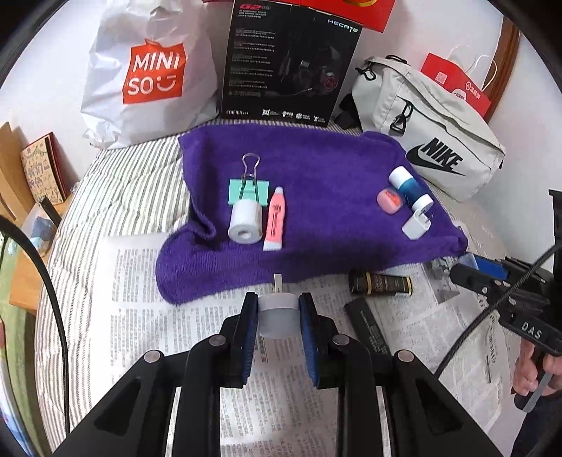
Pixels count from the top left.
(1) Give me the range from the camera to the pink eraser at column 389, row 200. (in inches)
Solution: 9.9 inches
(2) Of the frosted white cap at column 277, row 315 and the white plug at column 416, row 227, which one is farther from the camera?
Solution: the white plug
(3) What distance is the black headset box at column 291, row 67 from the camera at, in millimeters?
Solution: 267 millimeters
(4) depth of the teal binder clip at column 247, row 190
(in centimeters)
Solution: 21.8 centimeters
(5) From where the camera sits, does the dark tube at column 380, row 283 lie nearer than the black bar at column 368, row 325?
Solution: no
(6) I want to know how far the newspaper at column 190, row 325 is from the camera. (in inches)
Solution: 6.1 inches
